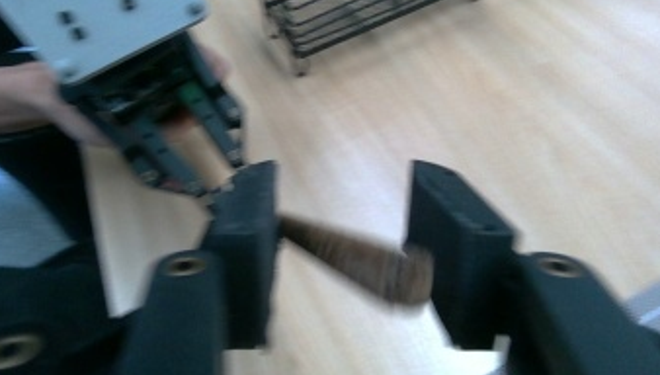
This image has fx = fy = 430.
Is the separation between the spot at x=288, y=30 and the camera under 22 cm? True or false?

False

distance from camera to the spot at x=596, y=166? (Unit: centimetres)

31.1

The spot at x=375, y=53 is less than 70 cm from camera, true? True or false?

True

